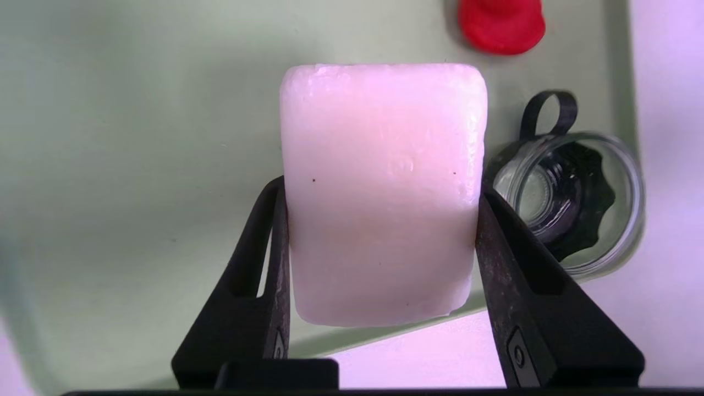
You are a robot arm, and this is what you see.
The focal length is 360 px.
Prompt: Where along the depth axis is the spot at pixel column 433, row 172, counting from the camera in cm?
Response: 11.2

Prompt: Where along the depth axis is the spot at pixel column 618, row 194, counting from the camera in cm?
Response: 19.6

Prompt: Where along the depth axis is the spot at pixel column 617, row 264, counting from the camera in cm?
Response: 24.2

